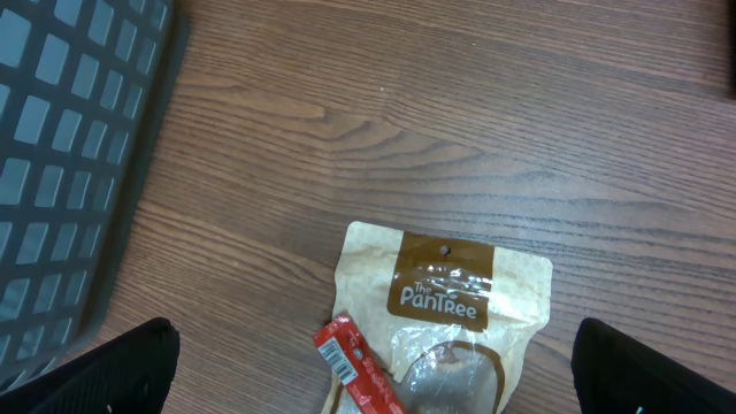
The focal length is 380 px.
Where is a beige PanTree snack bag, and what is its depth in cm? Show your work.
Pixel: (443, 292)
Opposite edges: (334, 308), (528, 342)
Span in the image = sqrt((528 - 334)^2 + (342 - 308)^2) = 197 px
Actual span: about 14.8 cm
Distance = focal length * actual span / span in the image = 380 * 14.8 / 197 = 28.5 cm
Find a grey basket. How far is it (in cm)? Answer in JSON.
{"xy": [69, 151], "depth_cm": 23.8}
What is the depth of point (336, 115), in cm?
31.2
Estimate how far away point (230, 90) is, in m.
0.329
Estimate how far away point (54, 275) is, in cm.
25.2
